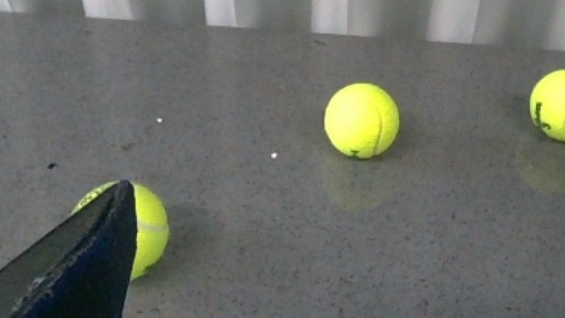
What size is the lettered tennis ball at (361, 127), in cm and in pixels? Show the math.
Actual size ≈ 6.6 cm
Endpoints: (361, 82), (361, 157)
Size in pixels = 157 − 82 = 75 px
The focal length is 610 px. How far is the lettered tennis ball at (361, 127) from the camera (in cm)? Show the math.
Depth = focal length × actual size ÷ size in pixels = 610 × 6.6 ÷ 75 = 53.7 cm
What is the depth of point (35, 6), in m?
0.802
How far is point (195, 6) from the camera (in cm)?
77.5
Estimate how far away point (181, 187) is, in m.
0.513
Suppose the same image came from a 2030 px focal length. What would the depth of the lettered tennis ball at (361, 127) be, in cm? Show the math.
Depth = focal length × actual size ÷ size in pixels = 2030 × 6.6 ÷ 75 = 178.6 cm
